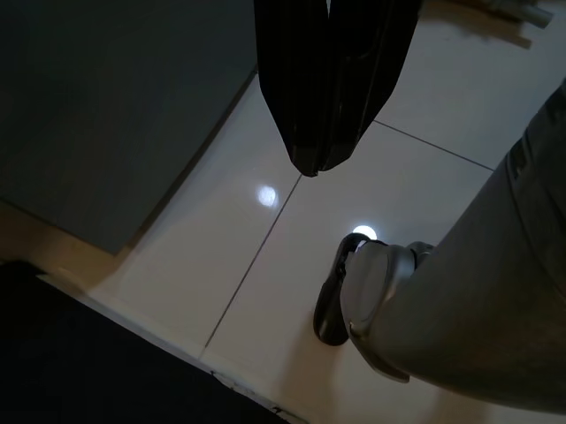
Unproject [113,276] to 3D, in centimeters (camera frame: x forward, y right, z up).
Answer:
(65.5, -31.8, -11.1)

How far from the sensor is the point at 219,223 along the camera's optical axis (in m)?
0.685

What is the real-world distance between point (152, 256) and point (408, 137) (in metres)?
0.569

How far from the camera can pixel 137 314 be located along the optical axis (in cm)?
63.3

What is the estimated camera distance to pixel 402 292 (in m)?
0.225

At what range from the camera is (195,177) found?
0.714m

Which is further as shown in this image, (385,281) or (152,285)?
(152,285)

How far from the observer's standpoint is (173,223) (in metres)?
0.683

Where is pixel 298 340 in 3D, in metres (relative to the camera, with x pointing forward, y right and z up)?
(0.615, 0.025, -0.215)

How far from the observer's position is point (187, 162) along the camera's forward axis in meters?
0.697

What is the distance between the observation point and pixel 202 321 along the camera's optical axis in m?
0.629

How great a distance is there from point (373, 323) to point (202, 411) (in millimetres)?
446

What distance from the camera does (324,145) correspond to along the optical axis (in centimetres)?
8.8

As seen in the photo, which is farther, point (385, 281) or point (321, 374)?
point (321, 374)

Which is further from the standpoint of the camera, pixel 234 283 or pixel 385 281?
pixel 234 283

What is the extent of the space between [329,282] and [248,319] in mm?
162

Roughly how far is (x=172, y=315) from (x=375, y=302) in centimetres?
46.6

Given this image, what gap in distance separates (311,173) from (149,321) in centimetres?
61.8

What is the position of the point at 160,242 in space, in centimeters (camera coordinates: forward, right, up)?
(67.2, -23.6, -4.7)

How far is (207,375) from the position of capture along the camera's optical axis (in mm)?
598

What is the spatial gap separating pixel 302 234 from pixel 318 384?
26.5 centimetres
